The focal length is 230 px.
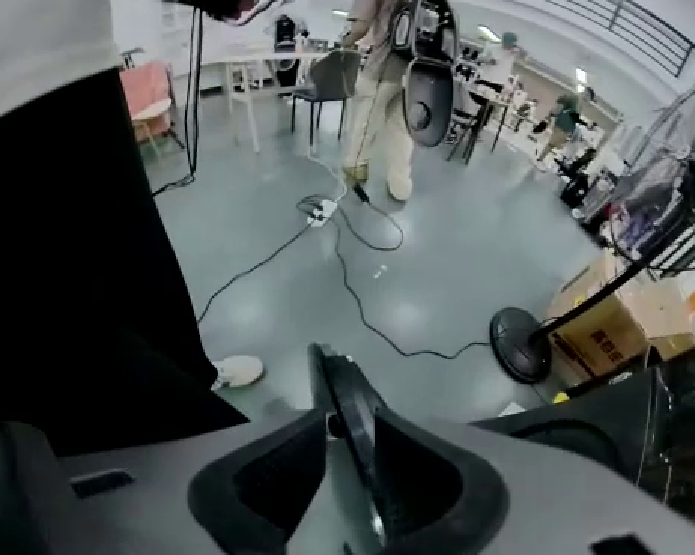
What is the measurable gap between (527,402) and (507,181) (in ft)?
7.990

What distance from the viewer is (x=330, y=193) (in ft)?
4.809

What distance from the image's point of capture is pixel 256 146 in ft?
5.506

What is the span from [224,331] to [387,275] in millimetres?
788

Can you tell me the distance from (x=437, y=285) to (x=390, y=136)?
951 millimetres

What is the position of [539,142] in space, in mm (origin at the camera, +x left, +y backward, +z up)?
(-3486, -3143, 2574)

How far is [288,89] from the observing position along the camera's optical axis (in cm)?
147.0

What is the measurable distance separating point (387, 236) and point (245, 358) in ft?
3.172

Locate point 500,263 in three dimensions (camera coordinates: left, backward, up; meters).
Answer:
(-0.995, -1.328, 0.103)

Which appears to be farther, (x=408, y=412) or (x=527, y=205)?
(x=527, y=205)

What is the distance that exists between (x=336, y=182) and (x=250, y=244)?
2.535ft

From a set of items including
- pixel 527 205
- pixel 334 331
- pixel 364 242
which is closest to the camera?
pixel 334 331

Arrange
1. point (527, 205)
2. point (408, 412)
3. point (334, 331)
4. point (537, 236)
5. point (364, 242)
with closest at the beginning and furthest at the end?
point (408, 412), point (334, 331), point (364, 242), point (537, 236), point (527, 205)

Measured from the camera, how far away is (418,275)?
115.7cm

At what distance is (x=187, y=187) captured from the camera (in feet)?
4.500

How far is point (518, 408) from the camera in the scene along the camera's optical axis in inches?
30.43

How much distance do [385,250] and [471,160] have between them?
204.7cm

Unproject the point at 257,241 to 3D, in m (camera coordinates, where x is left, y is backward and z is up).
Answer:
(0.467, -1.147, 0.193)

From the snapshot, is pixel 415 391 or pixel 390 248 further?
pixel 390 248

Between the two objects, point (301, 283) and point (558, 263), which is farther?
point (558, 263)

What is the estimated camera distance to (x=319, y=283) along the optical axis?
41.17 inches

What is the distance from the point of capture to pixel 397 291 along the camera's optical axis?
1082 millimetres

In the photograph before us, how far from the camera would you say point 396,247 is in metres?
1.255
